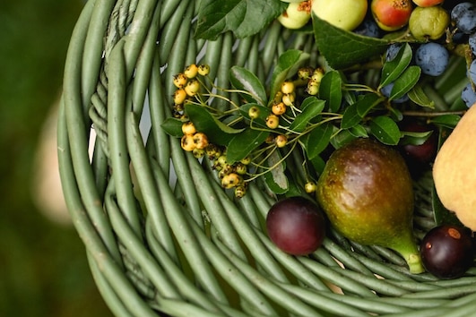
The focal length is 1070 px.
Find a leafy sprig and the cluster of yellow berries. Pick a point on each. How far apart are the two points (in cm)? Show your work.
Leafy sprig: at (295, 116), depth ≈ 52.5 cm
Cluster of yellow berries: at (255, 113), depth ≈ 51.3 cm
Gap across the image ≈ 1.9 cm
Depth gap = 52.5 − 51.3 = 1.2 cm
Straight-line distance = √(gap across the image² + depth gap²) = √(1.9² + 1.2²) = 2.2 cm
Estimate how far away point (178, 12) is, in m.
0.514
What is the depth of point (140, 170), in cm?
48.6
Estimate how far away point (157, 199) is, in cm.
48.5
